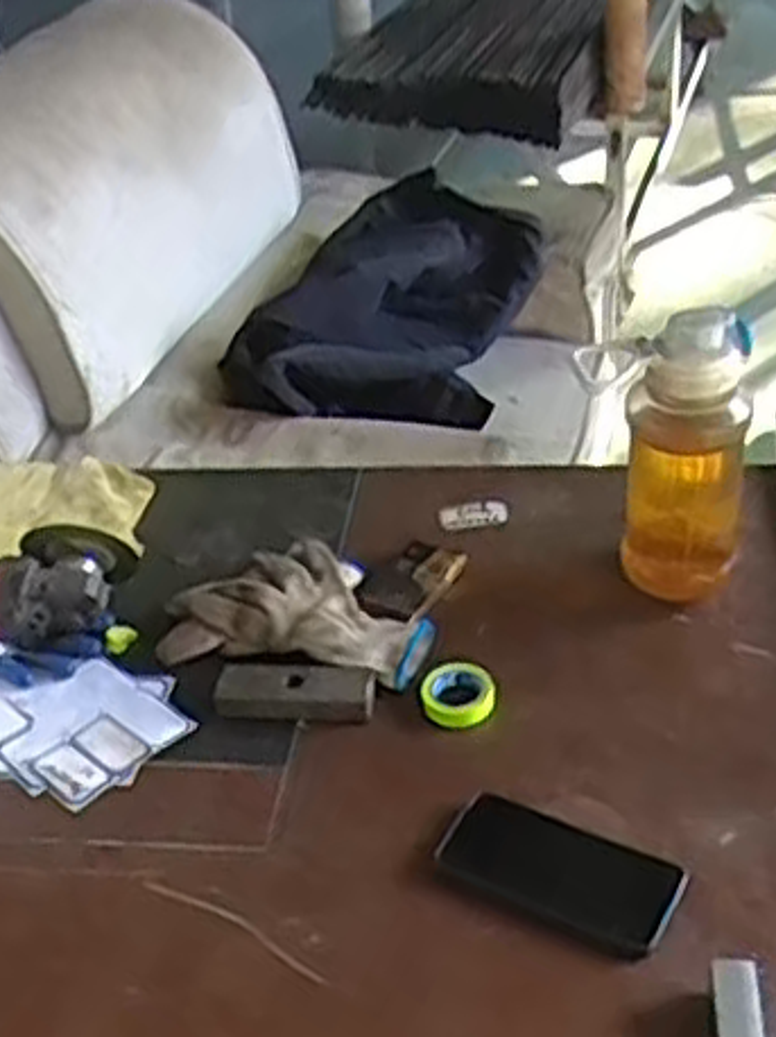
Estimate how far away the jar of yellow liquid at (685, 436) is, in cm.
101.4
